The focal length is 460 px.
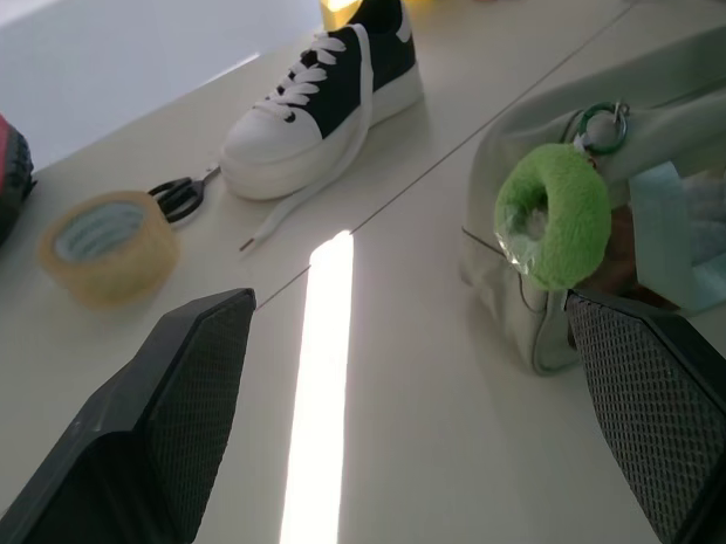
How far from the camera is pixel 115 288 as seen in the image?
1.292 ft

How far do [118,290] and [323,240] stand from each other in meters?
0.179

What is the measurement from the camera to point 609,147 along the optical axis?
20.2cm

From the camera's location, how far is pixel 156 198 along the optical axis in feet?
1.581

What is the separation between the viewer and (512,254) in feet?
0.681

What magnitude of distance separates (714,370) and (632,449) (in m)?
0.021

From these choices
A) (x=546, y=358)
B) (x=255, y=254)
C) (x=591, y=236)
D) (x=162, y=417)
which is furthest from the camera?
(x=255, y=254)

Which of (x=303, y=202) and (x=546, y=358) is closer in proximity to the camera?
(x=546, y=358)

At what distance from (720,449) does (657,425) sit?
0.037 feet

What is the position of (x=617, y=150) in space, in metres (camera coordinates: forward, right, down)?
(0.203, 0.112, -0.054)

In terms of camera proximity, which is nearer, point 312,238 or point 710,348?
point 710,348

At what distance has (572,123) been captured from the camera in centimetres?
21.9

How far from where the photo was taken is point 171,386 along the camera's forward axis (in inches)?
2.55

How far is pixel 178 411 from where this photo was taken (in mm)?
66

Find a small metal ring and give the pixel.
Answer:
[601,121]

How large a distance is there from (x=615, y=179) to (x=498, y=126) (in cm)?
6.8

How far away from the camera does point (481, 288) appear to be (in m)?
0.298

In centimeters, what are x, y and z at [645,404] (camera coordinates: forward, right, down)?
(7.5, 4.6, 2.2)
